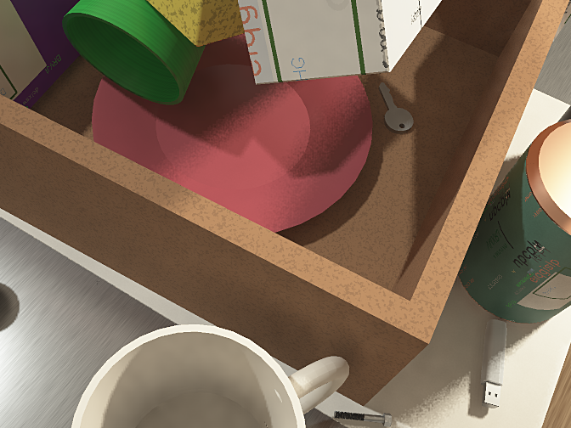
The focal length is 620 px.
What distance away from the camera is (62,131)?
269 millimetres

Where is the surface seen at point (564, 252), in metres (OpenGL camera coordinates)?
(0.131, -0.018, -0.297)

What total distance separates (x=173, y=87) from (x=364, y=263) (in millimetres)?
167

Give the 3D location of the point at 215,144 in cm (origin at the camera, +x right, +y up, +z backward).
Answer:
(-4.7, 4.6, -40.9)

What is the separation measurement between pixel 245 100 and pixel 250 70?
0.03 m

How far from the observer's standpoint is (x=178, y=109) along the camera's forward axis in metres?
0.42

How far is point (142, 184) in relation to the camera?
0.852 feet

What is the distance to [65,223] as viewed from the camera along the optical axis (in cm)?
33.9

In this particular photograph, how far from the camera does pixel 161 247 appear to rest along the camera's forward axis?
29.6 centimetres

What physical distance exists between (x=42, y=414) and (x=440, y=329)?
9.07 inches

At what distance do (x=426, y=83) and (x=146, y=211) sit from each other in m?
0.27

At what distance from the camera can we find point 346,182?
0.39 m

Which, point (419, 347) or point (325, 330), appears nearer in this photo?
point (419, 347)

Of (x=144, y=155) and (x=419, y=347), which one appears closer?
(x=419, y=347)

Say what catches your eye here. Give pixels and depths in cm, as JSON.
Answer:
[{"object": "can", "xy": [556, 222], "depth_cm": 28.7}, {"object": "mug", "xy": [203, 384], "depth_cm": 31.9}, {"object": "plug", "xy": [493, 363], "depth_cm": 35.3}]

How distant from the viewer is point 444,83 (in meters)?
0.46

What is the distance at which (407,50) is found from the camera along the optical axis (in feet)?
1.54
